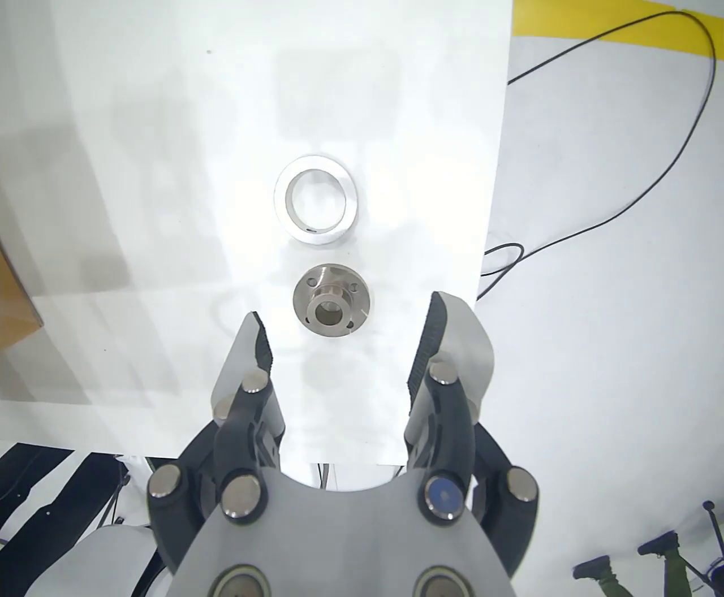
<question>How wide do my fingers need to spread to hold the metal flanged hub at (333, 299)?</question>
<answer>5.6 centimetres</answer>
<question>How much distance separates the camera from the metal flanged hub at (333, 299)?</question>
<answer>19.0 centimetres</answer>
